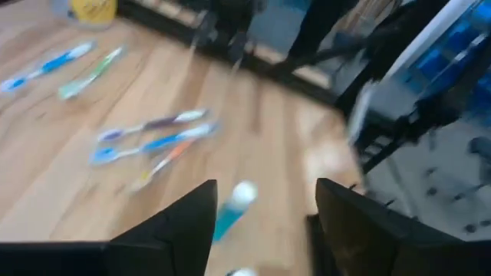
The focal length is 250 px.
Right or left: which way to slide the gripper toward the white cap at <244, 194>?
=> left
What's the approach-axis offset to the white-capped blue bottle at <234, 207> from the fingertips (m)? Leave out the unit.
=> 0.116
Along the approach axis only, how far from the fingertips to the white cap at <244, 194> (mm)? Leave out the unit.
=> 117
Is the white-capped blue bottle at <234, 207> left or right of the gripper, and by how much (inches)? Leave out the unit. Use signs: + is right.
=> -0.9
